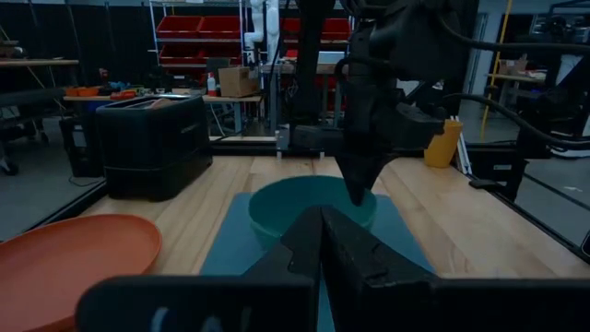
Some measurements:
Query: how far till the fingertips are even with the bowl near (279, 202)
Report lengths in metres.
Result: 0.280 metres along the approach axis.
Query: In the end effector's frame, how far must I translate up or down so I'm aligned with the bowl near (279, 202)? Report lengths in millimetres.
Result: Shift 131 millimetres down.
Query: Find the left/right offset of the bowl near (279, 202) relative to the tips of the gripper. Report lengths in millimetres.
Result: Approximately 35 millimetres to the left.
